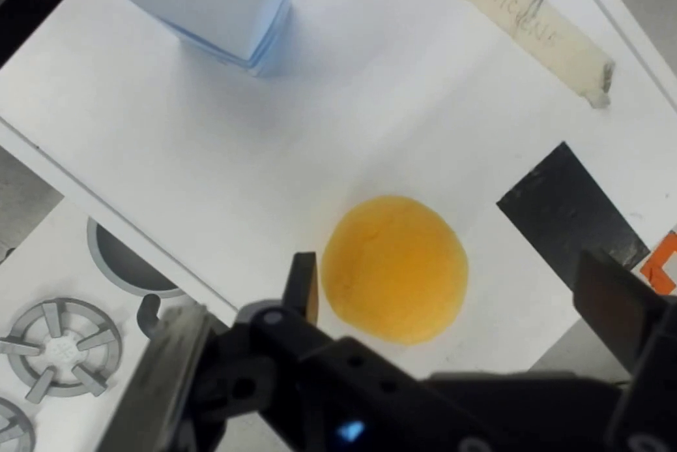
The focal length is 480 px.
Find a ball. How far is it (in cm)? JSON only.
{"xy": [395, 269], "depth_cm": 19.9}
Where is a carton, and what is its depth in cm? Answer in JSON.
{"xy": [219, 14], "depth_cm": 14.0}
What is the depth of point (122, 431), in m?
0.08
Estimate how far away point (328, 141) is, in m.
0.24
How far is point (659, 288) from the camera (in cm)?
137.6
